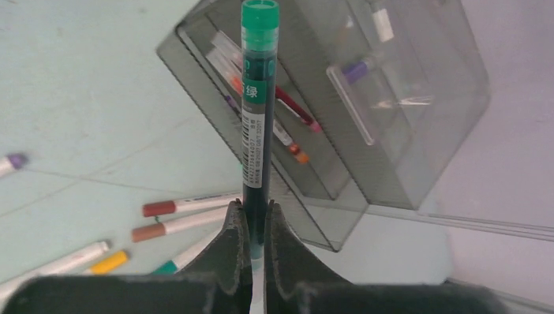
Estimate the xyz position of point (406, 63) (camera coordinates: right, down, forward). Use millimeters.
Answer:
(137, -99, 372)

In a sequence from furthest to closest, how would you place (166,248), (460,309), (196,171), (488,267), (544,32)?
(488,267) > (544,32) > (196,171) > (166,248) > (460,309)

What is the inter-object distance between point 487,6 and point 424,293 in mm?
533

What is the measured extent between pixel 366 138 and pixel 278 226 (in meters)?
0.18

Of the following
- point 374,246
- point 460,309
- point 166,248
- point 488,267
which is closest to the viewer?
point 460,309

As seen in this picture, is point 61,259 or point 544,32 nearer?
point 61,259

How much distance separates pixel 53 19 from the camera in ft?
0.92

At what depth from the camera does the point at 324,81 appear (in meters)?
0.27

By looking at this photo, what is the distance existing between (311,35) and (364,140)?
93 millimetres

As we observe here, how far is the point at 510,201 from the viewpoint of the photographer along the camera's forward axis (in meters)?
0.52

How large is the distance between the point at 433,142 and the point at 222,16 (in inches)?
9.67

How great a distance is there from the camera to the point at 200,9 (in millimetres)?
300

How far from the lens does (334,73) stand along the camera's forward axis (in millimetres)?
250

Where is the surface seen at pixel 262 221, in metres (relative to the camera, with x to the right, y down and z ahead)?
(-0.005, 0.022, 0.116)

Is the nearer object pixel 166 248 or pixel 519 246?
pixel 166 248

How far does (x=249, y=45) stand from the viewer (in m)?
0.09

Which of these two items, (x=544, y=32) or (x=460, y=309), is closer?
(x=460, y=309)

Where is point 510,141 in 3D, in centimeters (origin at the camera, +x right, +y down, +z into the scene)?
(32.7, -2.1, 49.0)

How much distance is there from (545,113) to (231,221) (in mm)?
492

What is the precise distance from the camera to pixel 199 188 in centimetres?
35.5

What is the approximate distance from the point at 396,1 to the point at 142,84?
0.858ft

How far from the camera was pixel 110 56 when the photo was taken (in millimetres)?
307

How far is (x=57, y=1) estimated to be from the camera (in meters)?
0.28
